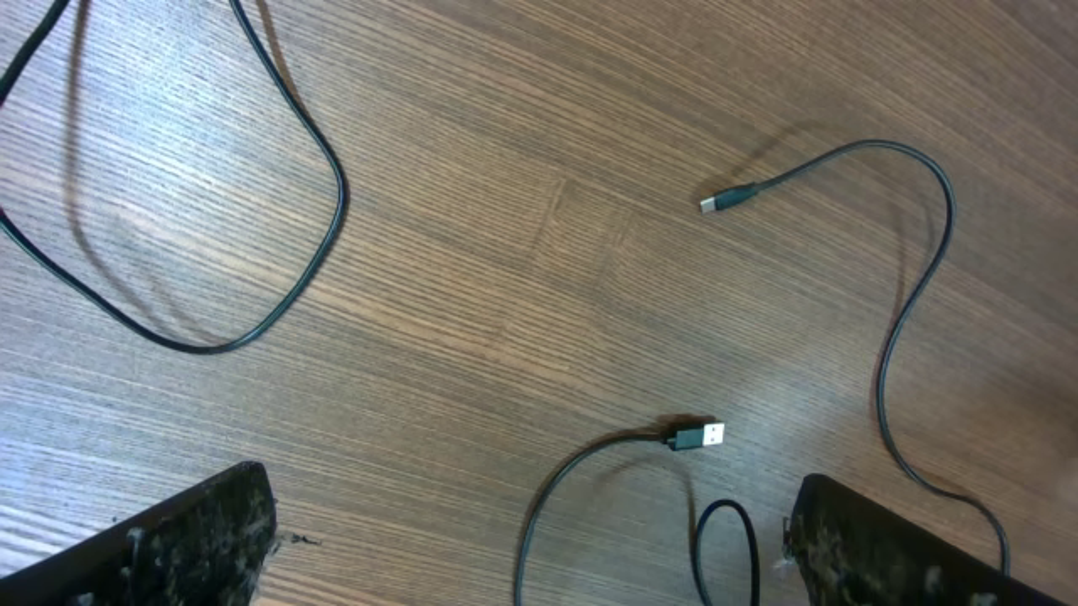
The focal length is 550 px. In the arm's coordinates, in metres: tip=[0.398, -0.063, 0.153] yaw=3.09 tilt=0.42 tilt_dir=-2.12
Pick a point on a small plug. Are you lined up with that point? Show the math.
Small plug: pixel (731, 196)
Going straight down, the gripper lands at: (463, 345)
Offset right in the picture ≈ 0.132 m
Offset up in the picture ≈ 0.073 m
Picture right, in the arm's axes = (cos(yaw), sin(yaw)) = (cos(3.09), sin(3.09)) = (-0.999, 0.052)
Picture up, in the arm's axes = (-sin(yaw), cos(yaw)) = (-0.052, -0.999)
Move = offset right × picture right + offset up × picture up = 0.132 × (-0.999, 0.052) + 0.073 × (-0.052, -0.999) = (-0.136, -0.066) m
Target = tip + move = (0.398, -0.063) + (-0.136, -0.066) = (0.262, -0.129) m
Distance to move = √((-0.136)² + (-0.066)²) = 0.151 m
Lined up (within 0.02 m)? 0.151 ≥ 0.02, so no
